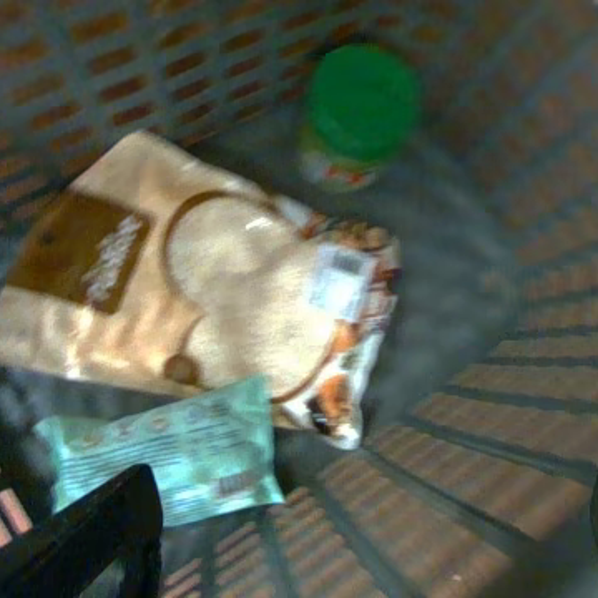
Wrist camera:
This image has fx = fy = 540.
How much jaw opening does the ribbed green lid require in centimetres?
6.8 centimetres
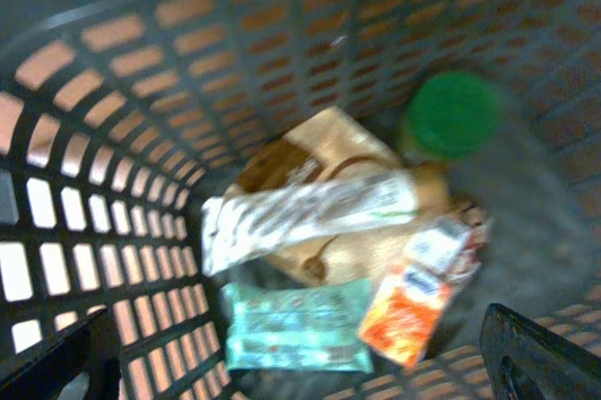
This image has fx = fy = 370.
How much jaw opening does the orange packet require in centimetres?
5.4 centimetres
